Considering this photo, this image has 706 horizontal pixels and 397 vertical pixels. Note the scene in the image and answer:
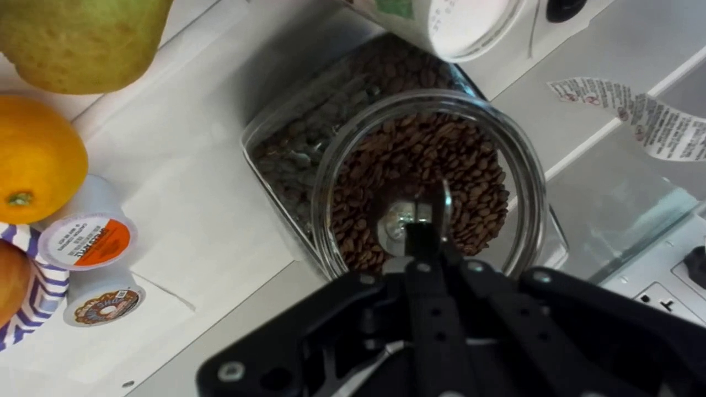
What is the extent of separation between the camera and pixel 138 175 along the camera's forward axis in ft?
0.916

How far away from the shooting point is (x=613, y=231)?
35.6 cm

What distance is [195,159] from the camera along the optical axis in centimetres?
29.5

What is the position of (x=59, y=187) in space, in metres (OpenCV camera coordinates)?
(-0.146, -0.007, 0.200)

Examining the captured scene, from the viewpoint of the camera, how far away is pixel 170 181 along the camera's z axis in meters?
0.297

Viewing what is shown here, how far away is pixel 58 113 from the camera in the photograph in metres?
0.208

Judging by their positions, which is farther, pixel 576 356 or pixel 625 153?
pixel 625 153

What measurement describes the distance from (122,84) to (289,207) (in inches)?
3.89

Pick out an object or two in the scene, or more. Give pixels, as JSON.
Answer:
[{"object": "silver spoon", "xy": [394, 223]}, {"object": "clear jar", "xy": [321, 193]}]

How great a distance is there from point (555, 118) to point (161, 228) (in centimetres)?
37.8

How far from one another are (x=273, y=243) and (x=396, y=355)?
1.101ft

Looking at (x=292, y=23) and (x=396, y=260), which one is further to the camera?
(x=292, y=23)

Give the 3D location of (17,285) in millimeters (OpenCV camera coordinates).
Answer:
(-201, 50, 240)

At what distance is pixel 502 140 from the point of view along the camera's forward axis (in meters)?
0.215

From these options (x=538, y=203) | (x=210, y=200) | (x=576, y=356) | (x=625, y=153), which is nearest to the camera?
(x=576, y=356)

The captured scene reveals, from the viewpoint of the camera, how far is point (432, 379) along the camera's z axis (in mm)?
74

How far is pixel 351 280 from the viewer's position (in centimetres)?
11.9

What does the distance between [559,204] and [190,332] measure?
403mm
